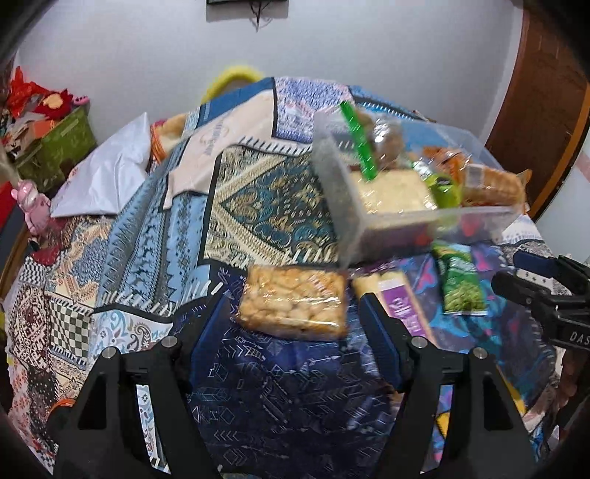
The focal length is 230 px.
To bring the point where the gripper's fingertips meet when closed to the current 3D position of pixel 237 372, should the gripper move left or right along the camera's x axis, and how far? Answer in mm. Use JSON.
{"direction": "left", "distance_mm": 39}

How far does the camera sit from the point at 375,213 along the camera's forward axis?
146 millimetres

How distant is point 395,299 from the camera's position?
15.1 cm

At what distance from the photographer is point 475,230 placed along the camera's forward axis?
0.613ft

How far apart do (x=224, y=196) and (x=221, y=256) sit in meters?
0.093

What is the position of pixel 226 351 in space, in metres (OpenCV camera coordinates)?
(-0.047, 0.078, 0.137)

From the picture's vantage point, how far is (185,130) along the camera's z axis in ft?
1.569

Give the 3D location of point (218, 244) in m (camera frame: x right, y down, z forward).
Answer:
(-0.071, 0.006, 0.203)

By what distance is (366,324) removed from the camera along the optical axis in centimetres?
10.0

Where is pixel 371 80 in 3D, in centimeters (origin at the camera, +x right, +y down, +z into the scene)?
(46.8, -96.6, 108.9)

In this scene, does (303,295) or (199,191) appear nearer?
(303,295)

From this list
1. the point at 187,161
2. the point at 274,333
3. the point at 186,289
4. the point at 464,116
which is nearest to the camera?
the point at 274,333

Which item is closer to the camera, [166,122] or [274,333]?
[274,333]

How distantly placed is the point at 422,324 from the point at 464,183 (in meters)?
0.165

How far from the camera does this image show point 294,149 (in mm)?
319

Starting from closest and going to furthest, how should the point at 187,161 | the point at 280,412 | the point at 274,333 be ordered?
the point at 280,412, the point at 274,333, the point at 187,161

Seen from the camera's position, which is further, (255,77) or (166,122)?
(255,77)

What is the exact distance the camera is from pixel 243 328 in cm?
15.7

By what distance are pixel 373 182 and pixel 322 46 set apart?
4.035ft

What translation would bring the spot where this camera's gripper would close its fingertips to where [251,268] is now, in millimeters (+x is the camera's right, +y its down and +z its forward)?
(-34, -11, 41)

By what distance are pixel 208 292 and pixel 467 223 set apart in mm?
239

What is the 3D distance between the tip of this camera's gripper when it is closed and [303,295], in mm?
25

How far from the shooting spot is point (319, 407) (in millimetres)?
122

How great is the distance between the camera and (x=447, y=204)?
6.88 inches

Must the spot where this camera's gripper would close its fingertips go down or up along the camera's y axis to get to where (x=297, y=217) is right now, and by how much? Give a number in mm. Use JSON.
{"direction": "up", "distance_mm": 57}

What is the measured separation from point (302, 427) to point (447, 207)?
0.216m

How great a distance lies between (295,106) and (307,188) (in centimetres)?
19.3
